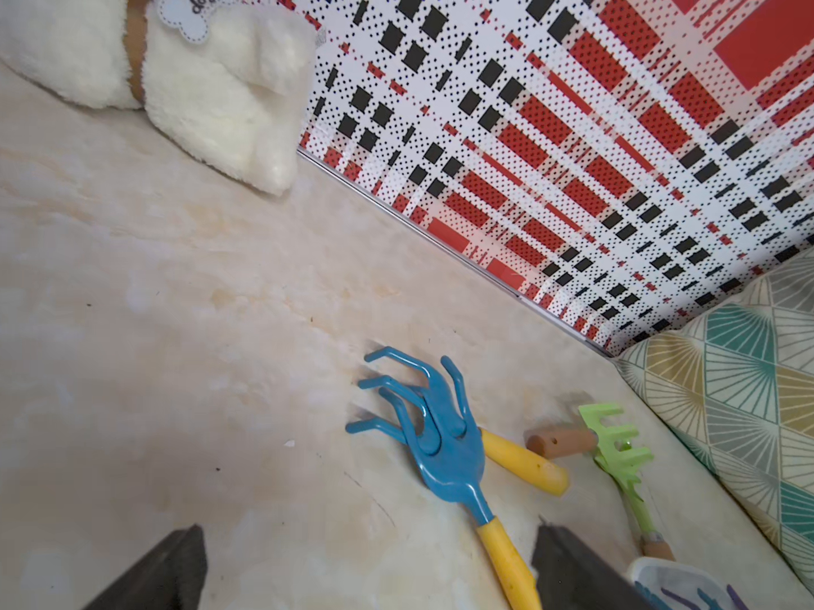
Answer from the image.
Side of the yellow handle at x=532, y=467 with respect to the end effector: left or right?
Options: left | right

right

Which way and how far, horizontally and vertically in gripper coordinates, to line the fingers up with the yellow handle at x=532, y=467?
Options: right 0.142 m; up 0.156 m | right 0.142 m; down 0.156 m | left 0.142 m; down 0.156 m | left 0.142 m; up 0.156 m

right 0.142 m; down 0.156 m

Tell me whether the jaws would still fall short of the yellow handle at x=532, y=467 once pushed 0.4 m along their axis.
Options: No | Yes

No

